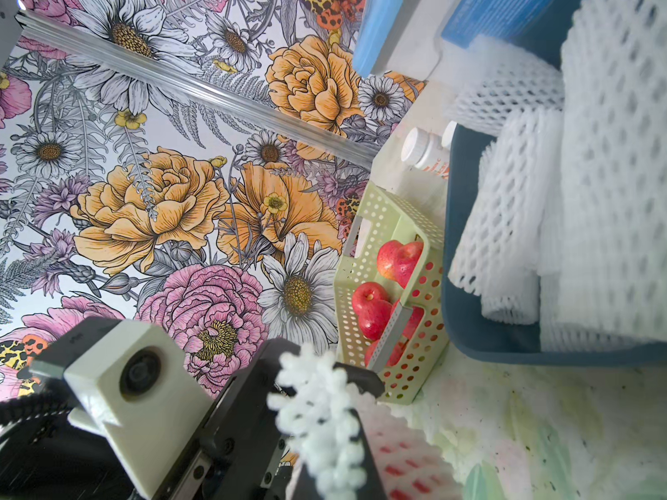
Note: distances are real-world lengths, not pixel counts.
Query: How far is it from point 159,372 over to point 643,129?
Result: Around 0.222 m.
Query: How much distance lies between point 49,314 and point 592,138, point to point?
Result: Approximately 0.909 m.
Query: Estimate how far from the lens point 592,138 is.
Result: It's 0.115 m away.
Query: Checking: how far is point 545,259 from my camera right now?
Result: It's 0.164 m away.
